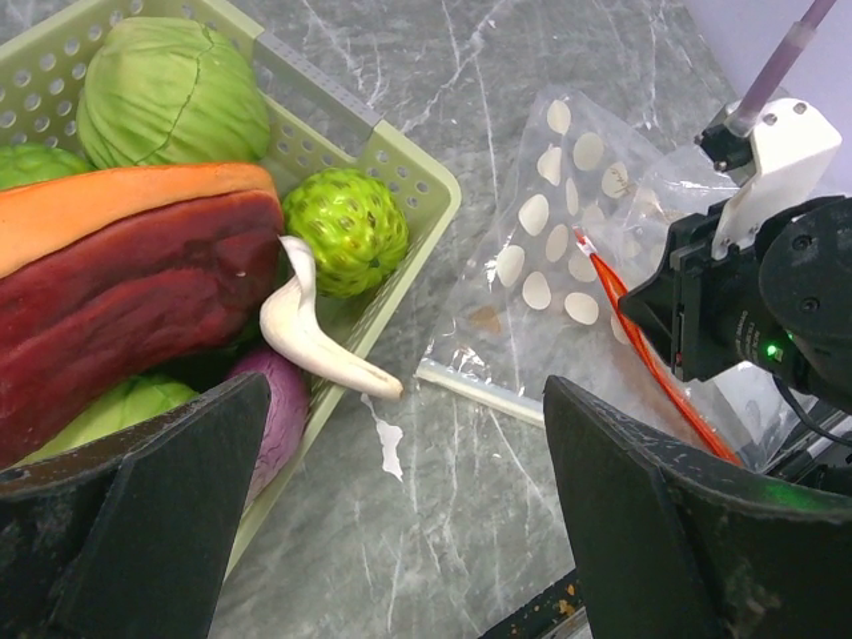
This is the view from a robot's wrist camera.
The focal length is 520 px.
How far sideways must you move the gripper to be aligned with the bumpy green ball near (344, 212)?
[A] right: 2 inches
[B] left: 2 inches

[B] left: 2 inches

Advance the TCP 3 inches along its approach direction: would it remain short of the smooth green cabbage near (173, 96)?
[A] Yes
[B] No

[A] Yes

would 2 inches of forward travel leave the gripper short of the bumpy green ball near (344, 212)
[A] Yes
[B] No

[A] Yes

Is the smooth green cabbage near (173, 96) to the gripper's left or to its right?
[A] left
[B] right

[A] left

